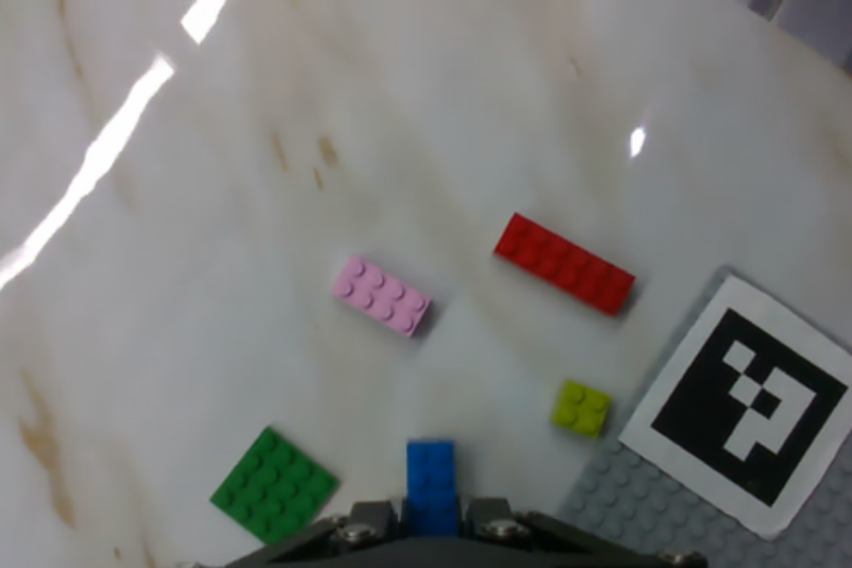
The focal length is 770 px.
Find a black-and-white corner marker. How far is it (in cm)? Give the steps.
Location: (757, 397)
Endpoints: (695, 490), (809, 325)
Size in pixels = √((809 − 695)² + (490 − 325)²) = 201 px
True size ≈ 7.1 cm
Distance from the camera = focal length × true size / size in pixels = 770 × 7.1 / 201 = 27.2 cm
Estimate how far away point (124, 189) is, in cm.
27.5
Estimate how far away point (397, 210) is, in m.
0.276
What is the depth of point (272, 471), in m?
0.268
